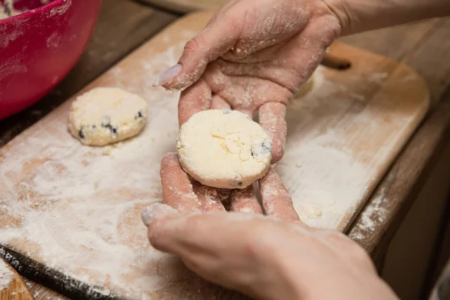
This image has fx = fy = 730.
what depth is the spot at 397,129 at
A. 0.577 meters
B. 0.277 meters
A. 0.577 meters
How much distance lies between the round dough patty at 223,148 and the spot at 356,2, point to point?
A. 0.335 meters
B. 0.046 meters
C. 0.172 meters
D. 0.089 meters
C. 0.172 meters
How far does the round dough patty at 223,148 lie from the point of view of this shot?
A. 0.315 meters
B. 0.751 meters
C. 0.486 meters
C. 0.486 meters
What distance is the spot at 356,2 from the camera at?
A. 0.985 meters
B. 0.566 meters
B. 0.566 meters
How far into the scene is the spot at 25,211, counting from the camera?
A. 3.339 meters
B. 0.938 meters
C. 0.497 meters
D. 1.770 meters
C. 0.497 meters
Quick check: how far is the spot at 397,129 from the spot at 25,211?
A. 1.346 meters
B. 0.135 meters
C. 0.625 meters
D. 0.290 meters
D. 0.290 meters
I'd like the distance from the camera to the spot at 259,134.
A. 0.760 meters
B. 0.495 meters
B. 0.495 meters
